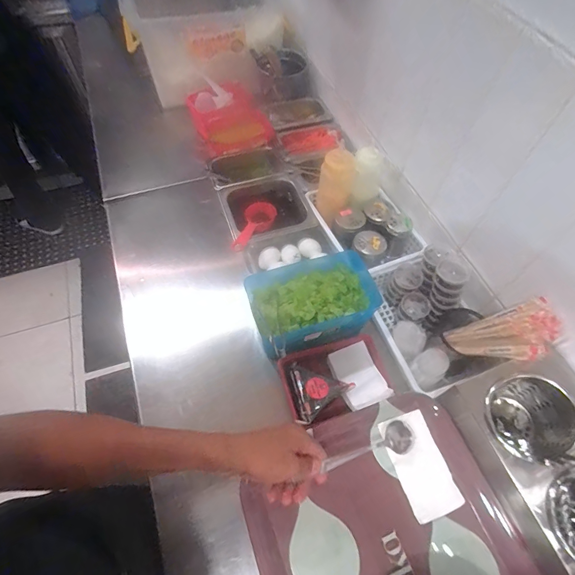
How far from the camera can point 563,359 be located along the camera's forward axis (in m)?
0.503

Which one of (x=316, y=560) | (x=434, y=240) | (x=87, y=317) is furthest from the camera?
(x=87, y=317)

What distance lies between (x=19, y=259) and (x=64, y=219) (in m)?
0.318

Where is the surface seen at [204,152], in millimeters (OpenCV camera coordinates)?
(-212, -345, 926)

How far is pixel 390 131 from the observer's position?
30.78 inches

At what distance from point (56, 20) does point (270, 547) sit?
2064 mm

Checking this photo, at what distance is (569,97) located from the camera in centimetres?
40.7

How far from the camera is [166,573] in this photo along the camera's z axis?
484 mm

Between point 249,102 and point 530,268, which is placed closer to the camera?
point 530,268

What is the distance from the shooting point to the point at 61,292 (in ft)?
5.456

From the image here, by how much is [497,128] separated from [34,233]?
83.33 inches

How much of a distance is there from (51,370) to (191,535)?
1.306 meters

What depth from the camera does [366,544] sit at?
464 mm

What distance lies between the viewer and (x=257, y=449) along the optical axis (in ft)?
1.301

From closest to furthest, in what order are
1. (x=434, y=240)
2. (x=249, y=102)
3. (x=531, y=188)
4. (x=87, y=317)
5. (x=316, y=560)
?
1. (x=316, y=560)
2. (x=531, y=188)
3. (x=434, y=240)
4. (x=249, y=102)
5. (x=87, y=317)

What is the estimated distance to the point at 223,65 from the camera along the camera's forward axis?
3.629 feet

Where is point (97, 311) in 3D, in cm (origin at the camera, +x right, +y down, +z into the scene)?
(-90.5, 11.6, 171.7)

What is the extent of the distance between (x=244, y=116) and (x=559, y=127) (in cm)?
79.9

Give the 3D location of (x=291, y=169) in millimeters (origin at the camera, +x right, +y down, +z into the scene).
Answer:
(9, -284, 872)

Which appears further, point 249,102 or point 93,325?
point 93,325

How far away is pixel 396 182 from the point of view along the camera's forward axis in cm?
80.3

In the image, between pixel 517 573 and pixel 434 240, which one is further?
pixel 434 240

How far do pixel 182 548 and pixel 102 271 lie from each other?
1521 mm
